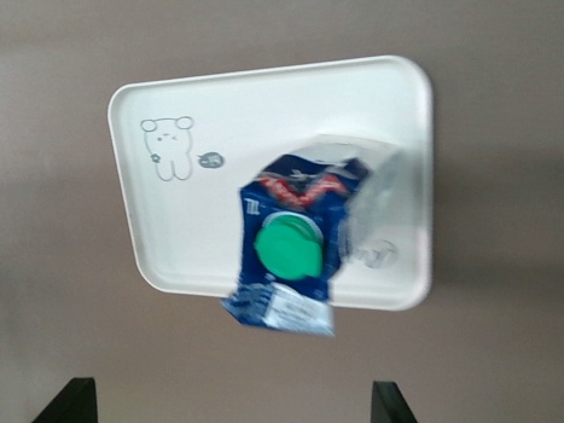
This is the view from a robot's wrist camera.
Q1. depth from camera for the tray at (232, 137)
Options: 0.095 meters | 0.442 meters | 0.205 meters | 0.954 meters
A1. 0.442 meters

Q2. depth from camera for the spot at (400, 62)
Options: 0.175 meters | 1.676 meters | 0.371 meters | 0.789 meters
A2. 0.371 meters

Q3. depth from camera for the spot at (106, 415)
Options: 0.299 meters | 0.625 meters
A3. 0.625 meters

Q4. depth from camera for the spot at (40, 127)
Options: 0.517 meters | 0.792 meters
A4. 0.517 meters

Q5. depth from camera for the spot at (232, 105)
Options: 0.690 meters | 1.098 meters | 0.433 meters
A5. 0.433 meters

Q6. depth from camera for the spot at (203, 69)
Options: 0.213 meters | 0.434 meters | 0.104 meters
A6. 0.434 meters

